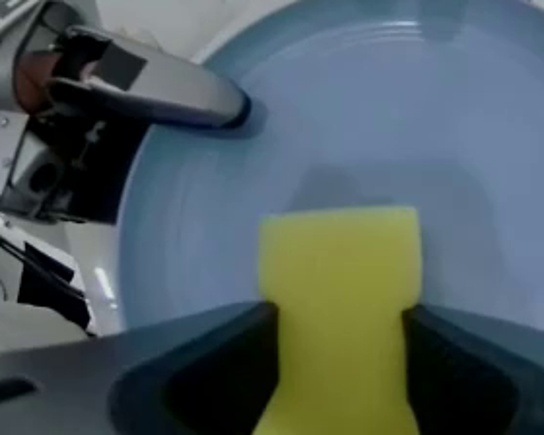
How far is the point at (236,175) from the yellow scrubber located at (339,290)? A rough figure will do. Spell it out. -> eighty-six millimetres
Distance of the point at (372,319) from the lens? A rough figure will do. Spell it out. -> ninety-three millimetres
